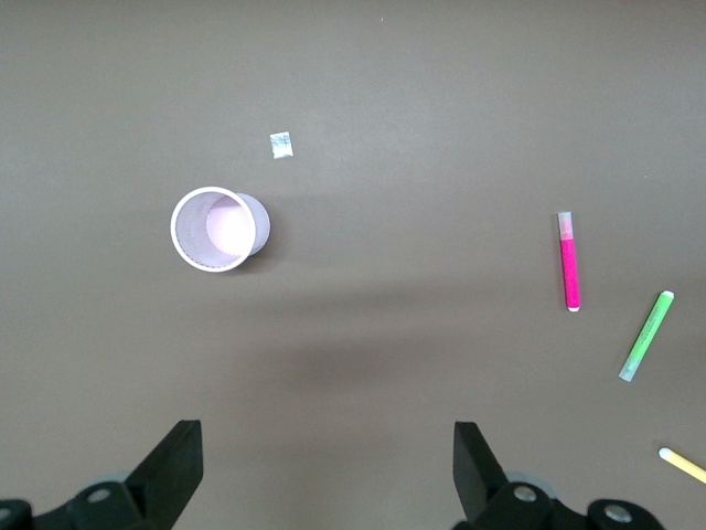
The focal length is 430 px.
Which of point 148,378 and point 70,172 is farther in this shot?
point 148,378

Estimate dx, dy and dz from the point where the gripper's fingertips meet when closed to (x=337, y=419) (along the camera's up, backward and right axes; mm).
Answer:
(-146, -432, -17)

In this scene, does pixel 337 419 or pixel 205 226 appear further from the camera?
pixel 337 419

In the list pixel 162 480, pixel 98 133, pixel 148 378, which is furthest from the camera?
pixel 148 378

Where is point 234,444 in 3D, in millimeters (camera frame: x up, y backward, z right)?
(-247, -602, -173)

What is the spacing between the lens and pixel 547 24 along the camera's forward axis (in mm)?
513

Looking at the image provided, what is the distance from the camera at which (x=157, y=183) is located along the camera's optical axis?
544 millimetres

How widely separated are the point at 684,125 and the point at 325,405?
1.931 feet

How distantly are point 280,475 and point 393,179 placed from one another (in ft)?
1.452

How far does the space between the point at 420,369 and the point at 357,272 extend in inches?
6.28

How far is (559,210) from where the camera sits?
0.549 m

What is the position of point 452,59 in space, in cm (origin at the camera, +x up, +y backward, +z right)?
(25.7, -52.0, 11.8)

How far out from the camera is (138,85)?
525 millimetres

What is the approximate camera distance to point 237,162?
1.772 ft

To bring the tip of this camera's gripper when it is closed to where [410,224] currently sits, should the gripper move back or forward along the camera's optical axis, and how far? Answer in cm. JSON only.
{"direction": "forward", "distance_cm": 38.8}

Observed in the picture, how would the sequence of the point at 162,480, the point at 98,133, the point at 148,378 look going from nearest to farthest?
the point at 162,480 → the point at 98,133 → the point at 148,378

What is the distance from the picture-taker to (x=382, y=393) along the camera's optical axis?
59.0 cm

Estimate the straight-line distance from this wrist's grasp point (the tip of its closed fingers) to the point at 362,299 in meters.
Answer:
0.405

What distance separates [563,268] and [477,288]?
116 mm

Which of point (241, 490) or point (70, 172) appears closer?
point (70, 172)

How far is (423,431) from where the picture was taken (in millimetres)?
599

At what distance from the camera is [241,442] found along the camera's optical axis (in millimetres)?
602

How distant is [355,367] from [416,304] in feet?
0.392

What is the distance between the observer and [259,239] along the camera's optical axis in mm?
517

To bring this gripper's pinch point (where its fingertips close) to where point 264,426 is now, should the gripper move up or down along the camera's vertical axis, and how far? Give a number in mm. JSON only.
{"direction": "down", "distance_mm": 158}

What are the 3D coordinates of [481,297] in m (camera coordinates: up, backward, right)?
(-0.037, -0.568, 0.166)

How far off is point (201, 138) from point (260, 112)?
8.2 centimetres
